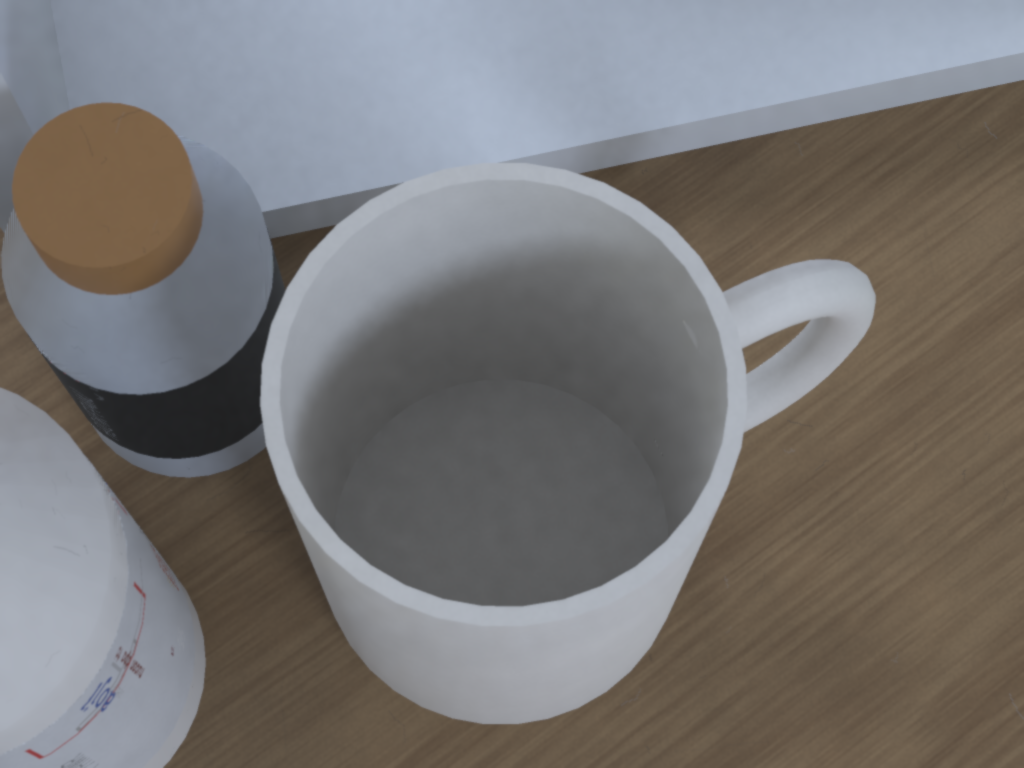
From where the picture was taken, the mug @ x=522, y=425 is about 41 centimeters away.
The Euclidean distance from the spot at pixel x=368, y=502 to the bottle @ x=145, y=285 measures 9 centimeters.
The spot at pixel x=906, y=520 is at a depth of 41 centimeters.
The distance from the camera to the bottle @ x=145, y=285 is 33 centimeters.
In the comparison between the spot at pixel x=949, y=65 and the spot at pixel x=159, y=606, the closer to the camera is the spot at pixel x=159, y=606.
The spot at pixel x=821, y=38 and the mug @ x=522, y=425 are 11 centimeters apart.
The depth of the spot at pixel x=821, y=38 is 42 centimeters.
